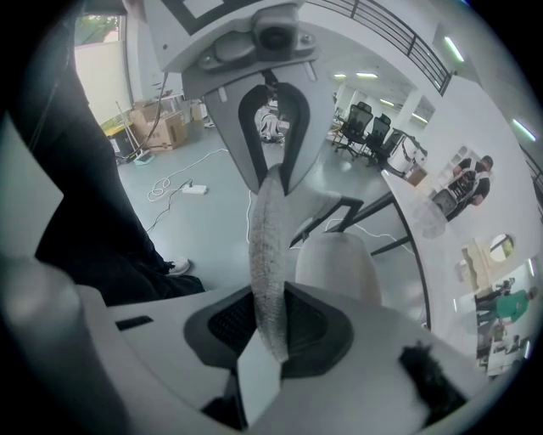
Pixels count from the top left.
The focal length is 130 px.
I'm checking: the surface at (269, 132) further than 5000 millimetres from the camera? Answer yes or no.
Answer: No
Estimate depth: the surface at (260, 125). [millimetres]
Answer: It's 1885 millimetres away.
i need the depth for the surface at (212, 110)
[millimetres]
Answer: It's 72 millimetres away.
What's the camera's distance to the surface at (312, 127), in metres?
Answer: 0.082 metres, roughly.
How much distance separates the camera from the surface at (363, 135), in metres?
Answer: I'd estimate 2.229 metres.
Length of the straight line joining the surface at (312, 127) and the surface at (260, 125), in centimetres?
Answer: The distance is about 237.3 centimetres.
